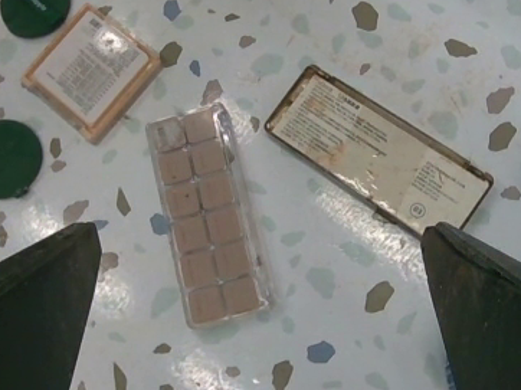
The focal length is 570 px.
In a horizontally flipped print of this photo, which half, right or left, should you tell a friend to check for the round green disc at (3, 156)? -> right
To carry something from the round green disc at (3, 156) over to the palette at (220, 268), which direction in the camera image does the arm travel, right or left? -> right
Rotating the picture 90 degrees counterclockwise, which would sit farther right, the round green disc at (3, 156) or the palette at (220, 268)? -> the palette
